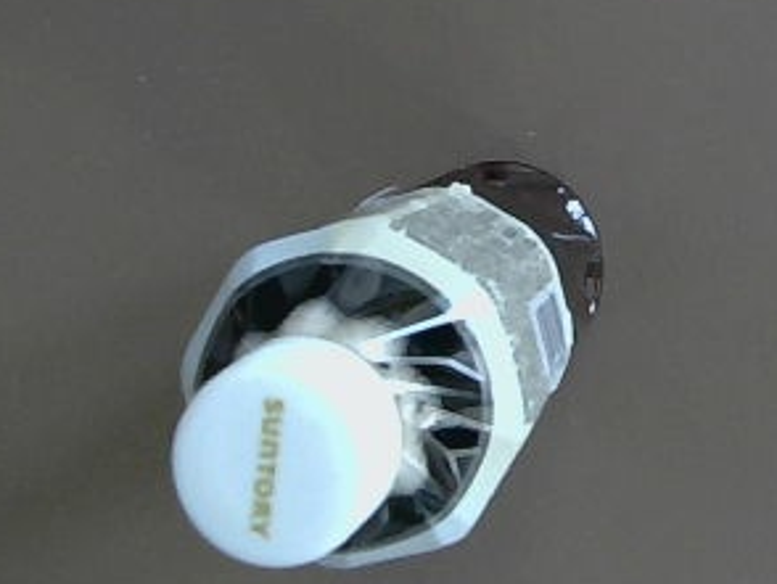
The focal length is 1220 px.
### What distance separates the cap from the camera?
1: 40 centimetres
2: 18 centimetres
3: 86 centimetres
2

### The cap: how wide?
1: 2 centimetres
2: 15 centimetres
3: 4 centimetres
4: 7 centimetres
3

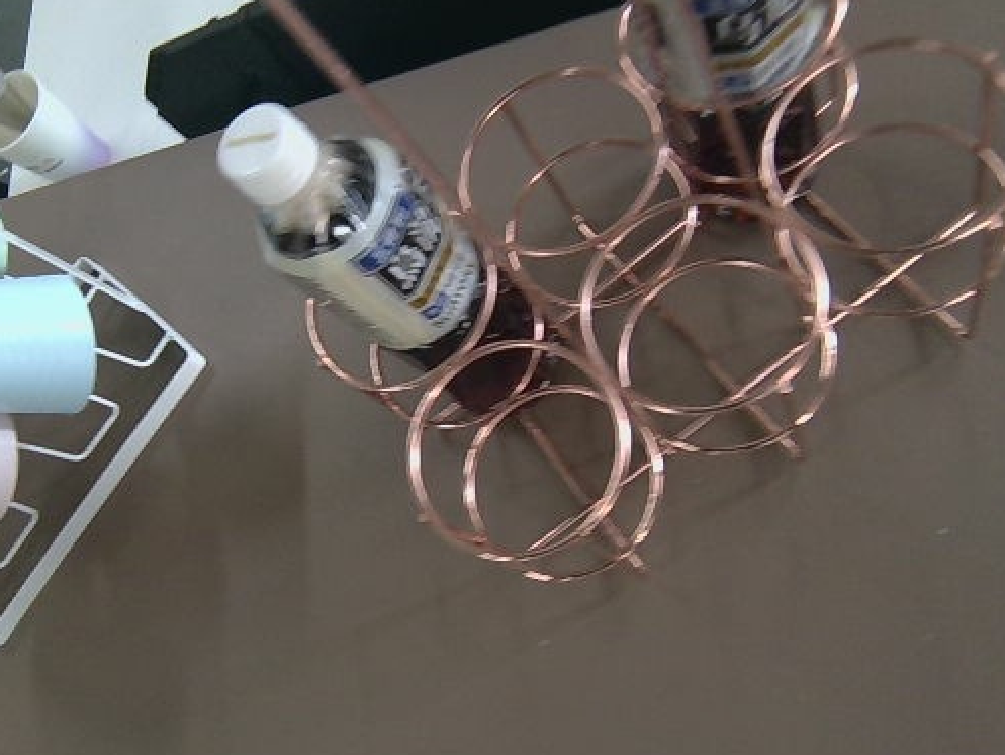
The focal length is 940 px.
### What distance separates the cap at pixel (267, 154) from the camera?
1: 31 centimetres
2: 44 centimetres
1

